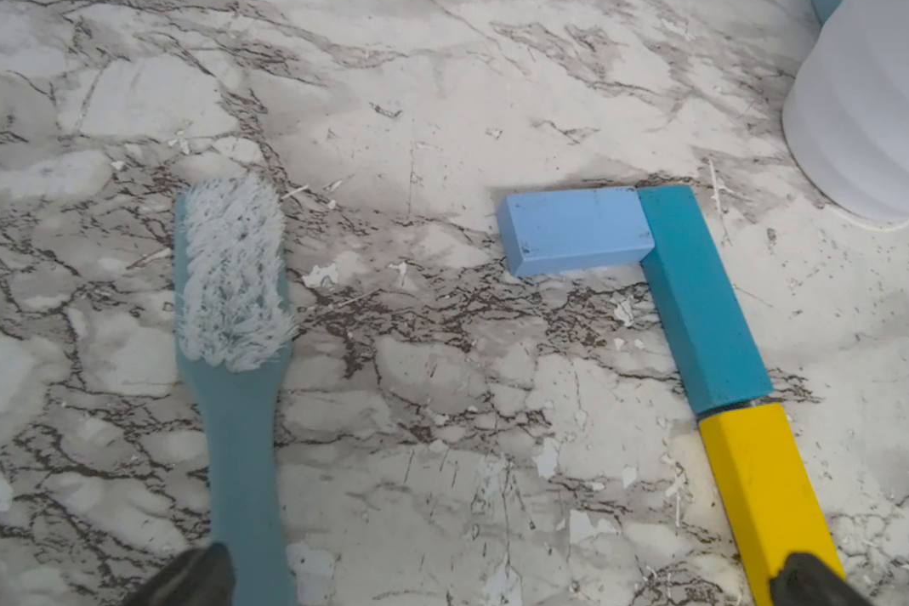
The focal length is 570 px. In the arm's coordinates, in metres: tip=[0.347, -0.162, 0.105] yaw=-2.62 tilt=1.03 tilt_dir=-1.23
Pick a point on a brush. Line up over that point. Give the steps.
Brush: pixel (238, 326)
Spot straight below the gripper: (403, 589)
Error right in the image ≈ -0.060 m
Error up in the image ≈ 0.068 m
Image right, in the arm's axes = (cos(yaw), sin(yaw)) = (cos(-2.62), sin(-2.62)) = (-0.867, -0.498)
Image up, in the arm's axes = (-sin(yaw), cos(yaw)) = (0.498, -0.867)
Move = error right * image right + error up * image up = -0.060 * (-0.867, -0.498) + 0.068 * (0.498, -0.867) = (0.086, -0.029) m
Goal = tip + move = (0.347, -0.162) + (0.086, -0.029) = (0.433, -0.191) m
Distance to move = sqrt(0.086^2 + (-0.029)^2) = 0.091 m
Lined up to begin with (within 0.02 m)? 0.091 >= 0.02, so no
